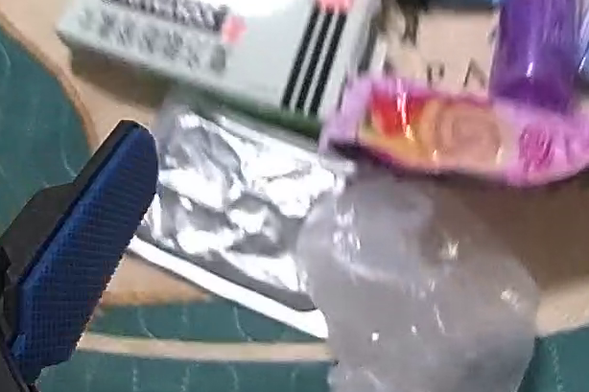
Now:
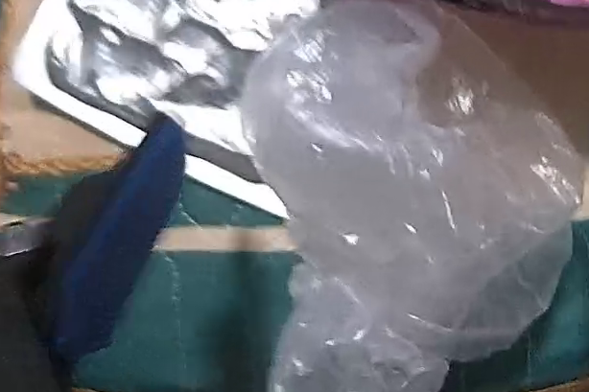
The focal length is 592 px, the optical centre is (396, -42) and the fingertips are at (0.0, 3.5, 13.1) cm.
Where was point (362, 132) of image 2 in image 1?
[382, 268]
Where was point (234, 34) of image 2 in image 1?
[283, 204]
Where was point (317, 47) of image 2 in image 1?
[350, 215]
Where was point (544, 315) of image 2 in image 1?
out of view
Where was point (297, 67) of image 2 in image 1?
[338, 229]
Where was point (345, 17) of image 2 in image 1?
[366, 194]
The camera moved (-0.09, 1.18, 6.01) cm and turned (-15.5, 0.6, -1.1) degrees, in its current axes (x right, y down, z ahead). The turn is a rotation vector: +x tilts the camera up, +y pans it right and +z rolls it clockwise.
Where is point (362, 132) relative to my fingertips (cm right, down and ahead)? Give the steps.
Same point in image 1: (382, 268)
Lens distortion: too large to triangulate
Depth by eye ≈ 10.8 cm
Right of the camera = (x - centre x) * depth / focal length = (362 - 396) * 10.8 / 592 = -0.6 cm
Down from the camera = (y - centre y) * depth / focal length = (132 - (-42)) * 10.8 / 592 = 3.2 cm
Offset = (right, down, depth) - fingertips = (-0.6, 3.2, 10.8) - (0.0, 3.5, 13.1) = (-0.6, -0.3, -2.3) cm
Is that point where the fingertips would close? yes
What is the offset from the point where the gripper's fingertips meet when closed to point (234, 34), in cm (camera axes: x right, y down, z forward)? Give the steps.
Same point in image 1: (283, 204)
Lens distortion: too large to triangulate
Depth by eye ≈ 15.1 cm
Right of the camera ≈ -4.3 cm
Down from the camera ≈ 2.0 cm
Offset = (right, down, depth) - fingertips = (-4.3, 2.0, 15.1) - (0.0, 3.5, 13.1) = (-4.3, -1.5, 2.0) cm
Is that point where the fingertips would close? no
